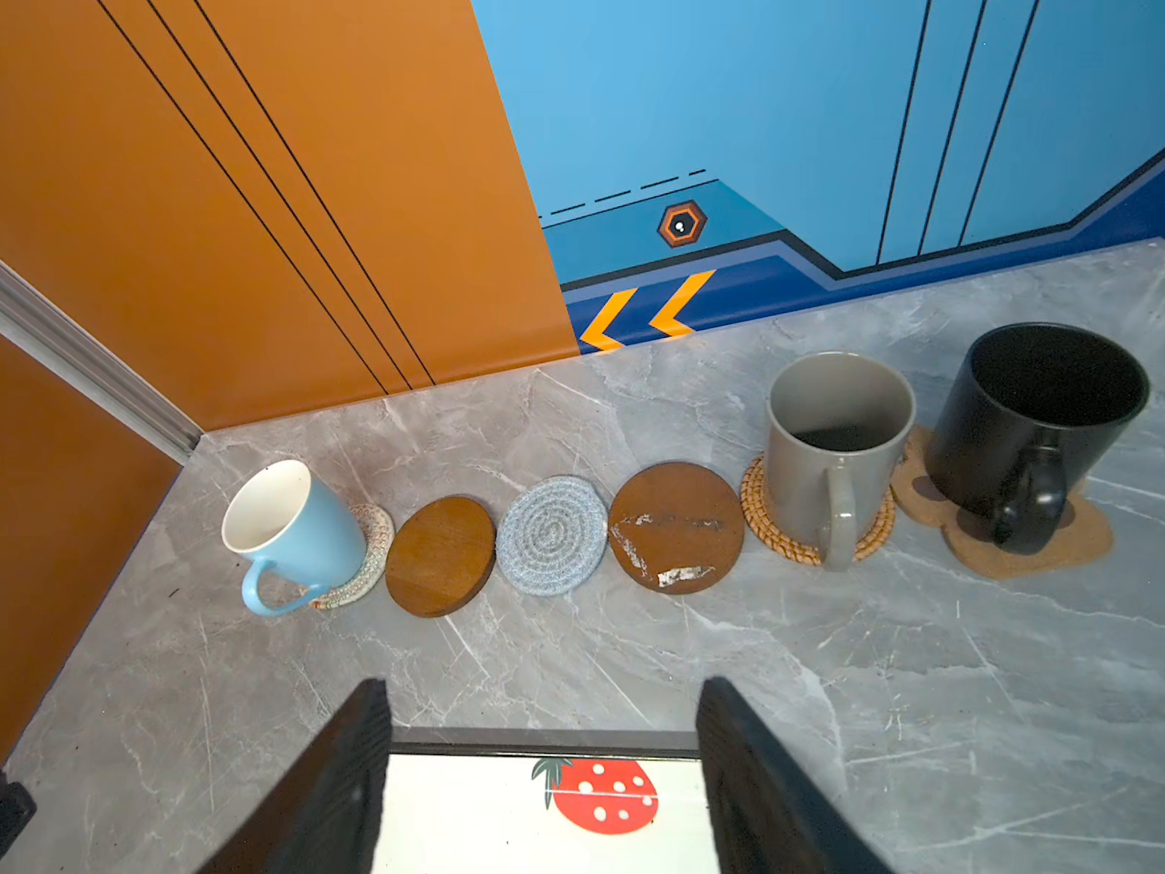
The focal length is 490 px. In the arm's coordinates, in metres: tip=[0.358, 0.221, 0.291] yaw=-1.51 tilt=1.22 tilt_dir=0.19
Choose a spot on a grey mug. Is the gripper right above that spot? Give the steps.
Grey mug: at (841, 405)
Going straight down, the gripper lands at: (693, 830)
Offset right in the picture ~ 0.149 m
Offset up in the picture ~ 0.206 m
Picture right, in the arm's axes = (cos(yaw), sin(yaw)) = (cos(-1.51), sin(-1.51)) = (0.061, -0.998)
Picture up, in the arm's axes = (-sin(yaw), cos(yaw)) = (0.998, 0.061)
Move = offset right * picture right + offset up * picture up = 0.149 * (0.061, -0.998) + 0.206 * (0.998, 0.061) = (0.215, -0.136) m
Goal = tip + move = (0.358, 0.221) + (0.215, -0.136) = (0.573, 0.085) m
Length of the move = sqrt(0.215**2 + (-0.136)**2) = 0.254 m
Lined up (within 0.02 m)? 0.254 >= 0.02, so no
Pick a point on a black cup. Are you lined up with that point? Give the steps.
Black cup: at (1050, 390)
Going straight down, the gripper lands at: (693, 830)
Offset right in the picture ~ 0.276 m
Offset up in the picture ~ 0.203 m
Picture right, in the arm's axes = (cos(yaw), sin(yaw)) = (cos(-1.51), sin(-1.51)) = (0.061, -0.998)
Picture up, in the arm's axes = (-sin(yaw), cos(yaw)) = (0.998, 0.061)
Move = offset right * picture right + offset up * picture up = 0.276 * (0.061, -0.998) + 0.203 * (0.998, 0.061) = (0.219, -0.263) m
Goal = tip + move = (0.358, 0.221) + (0.219, -0.263) = (0.577, -0.042) m
Length of the move = sqrt(0.219**2 + (-0.263)**2) = 0.342 m
Lined up (within 0.02 m)? 0.342 >= 0.02, so no
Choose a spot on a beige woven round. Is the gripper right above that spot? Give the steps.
Beige woven round: at (802, 553)
Going straight down, the gripper lands at: (693, 830)
Offset right in the picture ~ 0.109 m
Offset up in the picture ~ 0.150 m
Picture right, in the arm's axes = (cos(yaw), sin(yaw)) = (cos(-1.51), sin(-1.51)) = (0.061, -0.998)
Picture up, in the arm's axes = (-sin(yaw), cos(yaw)) = (0.998, 0.061)
Move = offset right * picture right + offset up * picture up = 0.109 * (0.061, -0.998) + 0.150 * (0.998, 0.061) = (0.156, -0.100) m
Goal = tip + move = (0.358, 0.221) + (0.156, -0.100) = (0.514, 0.121) m
Length of the move = sqrt(0.156**2 + (-0.100)**2) = 0.185 m
Lined up (within 0.02 m)? 0.185 >= 0.02, so no
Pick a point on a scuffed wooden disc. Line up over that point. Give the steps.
Scuffed wooden disc: at (676, 529)
Going straight down, the gripper lands at: (693, 830)
Offset right in the picture ~ 0.023 m, after correcting for the viewing angle (in raw pixels, the point is left of the landing spot)
Offset up in the picture ~ 0.179 m
Picture right, in the arm's axes = (cos(yaw), sin(yaw)) = (cos(-1.51), sin(-1.51)) = (0.061, -0.998)
Picture up, in the arm's axes = (-sin(yaw), cos(yaw)) = (0.998, 0.061)
Move = offset right * picture right + offset up * picture up = 0.023 * (0.061, -0.998) + 0.179 * (0.998, 0.061) = (0.180, -0.012) m
Goal = tip + move = (0.358, 0.221) + (0.180, -0.012) = (0.538, 0.209) m
Length of the move = sqrt(0.180**2 + (-0.012)**2) = 0.180 m
Lined up already (within 0.02 m)? 0.180 >= 0.02, so no
